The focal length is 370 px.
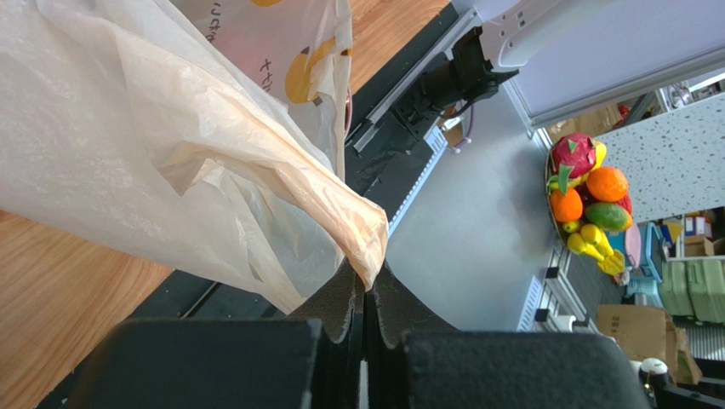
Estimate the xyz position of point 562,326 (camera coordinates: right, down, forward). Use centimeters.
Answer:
(39.1, 23.9, 73.4)

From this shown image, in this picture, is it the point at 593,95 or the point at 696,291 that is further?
the point at 696,291

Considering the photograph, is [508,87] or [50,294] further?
[508,87]

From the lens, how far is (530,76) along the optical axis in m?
0.807

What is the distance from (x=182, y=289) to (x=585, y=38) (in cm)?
81.0

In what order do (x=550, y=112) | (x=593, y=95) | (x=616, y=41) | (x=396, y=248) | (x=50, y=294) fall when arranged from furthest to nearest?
(x=550, y=112)
(x=593, y=95)
(x=616, y=41)
(x=396, y=248)
(x=50, y=294)

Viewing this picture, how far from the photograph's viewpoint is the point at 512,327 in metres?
0.661

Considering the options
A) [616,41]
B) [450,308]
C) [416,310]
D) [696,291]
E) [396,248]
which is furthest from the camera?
[696,291]

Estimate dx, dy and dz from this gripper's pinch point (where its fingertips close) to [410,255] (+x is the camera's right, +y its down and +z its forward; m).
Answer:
(0.060, 0.048, 0.367)

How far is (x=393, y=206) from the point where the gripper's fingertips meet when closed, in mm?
360

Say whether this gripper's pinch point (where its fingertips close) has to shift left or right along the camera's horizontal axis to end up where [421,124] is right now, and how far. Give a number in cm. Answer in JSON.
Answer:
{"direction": "right", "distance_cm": 8.4}

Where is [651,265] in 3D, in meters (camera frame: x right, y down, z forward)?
(2.703, 0.548, 3.474)

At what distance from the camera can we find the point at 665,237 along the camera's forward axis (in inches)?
151.89

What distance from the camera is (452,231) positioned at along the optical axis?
58.7 centimetres

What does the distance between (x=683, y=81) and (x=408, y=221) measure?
59.8 centimetres

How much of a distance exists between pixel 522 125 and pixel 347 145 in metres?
0.520

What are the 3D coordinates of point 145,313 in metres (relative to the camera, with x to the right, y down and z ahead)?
(-0.187, 0.088, 0.305)

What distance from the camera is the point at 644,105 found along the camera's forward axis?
2.791 metres

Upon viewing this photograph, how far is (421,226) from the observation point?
1.775ft

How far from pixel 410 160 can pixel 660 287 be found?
428.2 cm

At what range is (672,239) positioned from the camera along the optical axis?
3873mm

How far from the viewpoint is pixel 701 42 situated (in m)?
0.637

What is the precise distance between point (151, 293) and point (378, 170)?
0.989 feet

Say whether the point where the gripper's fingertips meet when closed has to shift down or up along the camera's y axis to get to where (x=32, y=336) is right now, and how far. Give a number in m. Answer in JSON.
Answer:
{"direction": "down", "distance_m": 0.072}

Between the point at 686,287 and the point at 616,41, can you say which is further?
the point at 686,287

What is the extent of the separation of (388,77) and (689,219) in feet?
16.326

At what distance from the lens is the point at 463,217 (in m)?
0.615
